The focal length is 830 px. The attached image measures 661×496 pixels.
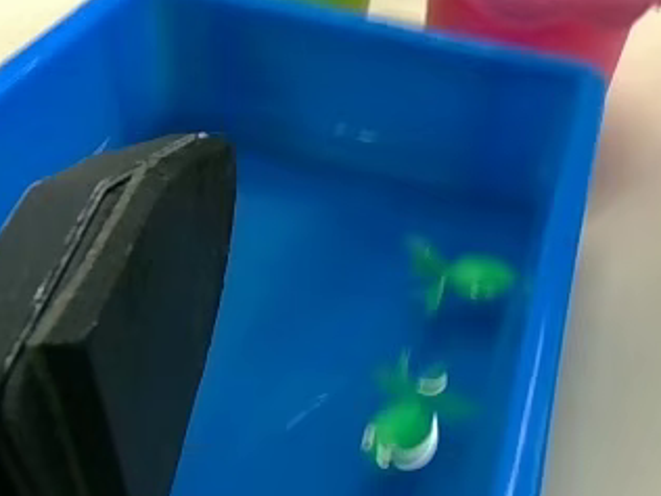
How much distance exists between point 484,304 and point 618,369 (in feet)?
0.17

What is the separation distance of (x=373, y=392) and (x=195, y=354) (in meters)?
0.17

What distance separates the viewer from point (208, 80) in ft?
1.15

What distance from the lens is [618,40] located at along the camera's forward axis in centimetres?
36.1

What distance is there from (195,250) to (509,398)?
122 millimetres

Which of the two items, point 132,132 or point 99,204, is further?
point 132,132

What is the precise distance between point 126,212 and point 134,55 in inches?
11.23

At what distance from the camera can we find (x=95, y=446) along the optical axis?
0.07 m

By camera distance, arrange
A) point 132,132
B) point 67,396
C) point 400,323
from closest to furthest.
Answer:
1. point 67,396
2. point 400,323
3. point 132,132

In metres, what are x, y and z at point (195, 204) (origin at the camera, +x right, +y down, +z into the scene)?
(-0.014, -0.005, 0.086)

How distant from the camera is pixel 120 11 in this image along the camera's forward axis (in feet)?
1.06

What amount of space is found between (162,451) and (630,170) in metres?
0.33

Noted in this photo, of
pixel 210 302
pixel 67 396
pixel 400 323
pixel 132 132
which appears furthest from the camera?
pixel 132 132

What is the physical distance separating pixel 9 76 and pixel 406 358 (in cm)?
15.6

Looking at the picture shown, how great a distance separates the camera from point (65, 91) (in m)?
0.30

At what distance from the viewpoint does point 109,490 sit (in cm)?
7.0

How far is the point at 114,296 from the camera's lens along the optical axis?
0.215 feet

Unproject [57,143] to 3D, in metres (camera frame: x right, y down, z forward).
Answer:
(-0.097, -0.038, 0.307)

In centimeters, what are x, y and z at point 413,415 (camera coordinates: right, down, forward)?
(2.4, 4.8, 23.6)

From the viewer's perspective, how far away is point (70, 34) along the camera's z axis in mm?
298

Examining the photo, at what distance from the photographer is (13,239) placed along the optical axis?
0.232 ft

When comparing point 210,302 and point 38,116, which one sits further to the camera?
point 38,116
